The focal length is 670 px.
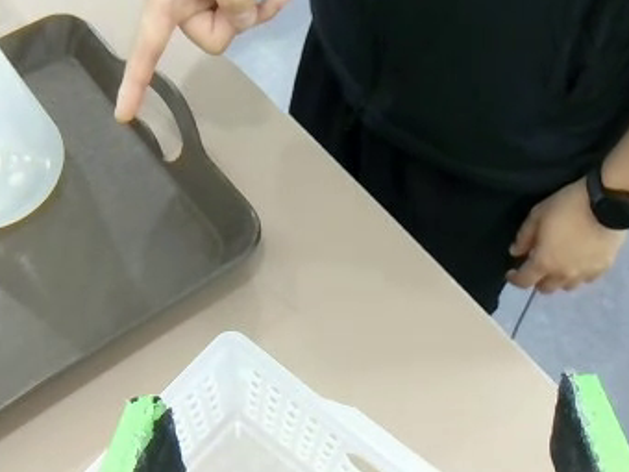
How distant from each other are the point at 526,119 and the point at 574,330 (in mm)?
1116

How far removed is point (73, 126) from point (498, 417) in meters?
0.359

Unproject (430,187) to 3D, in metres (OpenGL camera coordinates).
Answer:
(0.104, 0.043, -0.595)

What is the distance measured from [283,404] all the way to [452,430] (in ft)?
0.377

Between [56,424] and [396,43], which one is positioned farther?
[396,43]

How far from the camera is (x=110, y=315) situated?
0.394 meters

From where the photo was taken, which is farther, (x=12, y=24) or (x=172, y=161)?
(x=12, y=24)

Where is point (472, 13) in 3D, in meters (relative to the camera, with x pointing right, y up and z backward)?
(0.107, 0.153, -0.435)

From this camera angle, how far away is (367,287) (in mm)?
423

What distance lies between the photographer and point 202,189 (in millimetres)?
440

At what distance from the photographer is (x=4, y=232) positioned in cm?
42.0

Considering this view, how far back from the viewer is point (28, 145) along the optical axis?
39.6 centimetres

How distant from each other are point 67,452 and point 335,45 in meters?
0.393

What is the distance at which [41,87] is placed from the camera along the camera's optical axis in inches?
19.50

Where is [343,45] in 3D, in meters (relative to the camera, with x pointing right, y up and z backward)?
(0.023, 0.162, -0.553)

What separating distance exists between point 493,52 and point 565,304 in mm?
1176

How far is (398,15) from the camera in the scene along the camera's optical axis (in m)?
0.476

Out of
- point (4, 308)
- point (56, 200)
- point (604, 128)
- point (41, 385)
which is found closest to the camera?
point (41, 385)

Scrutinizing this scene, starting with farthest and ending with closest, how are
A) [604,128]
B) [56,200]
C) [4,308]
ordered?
1. [604,128]
2. [56,200]
3. [4,308]

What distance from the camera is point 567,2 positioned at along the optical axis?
0.393 metres

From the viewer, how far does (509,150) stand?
19.98 inches

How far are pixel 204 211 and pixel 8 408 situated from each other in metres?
0.179

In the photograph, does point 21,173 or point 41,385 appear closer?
point 41,385
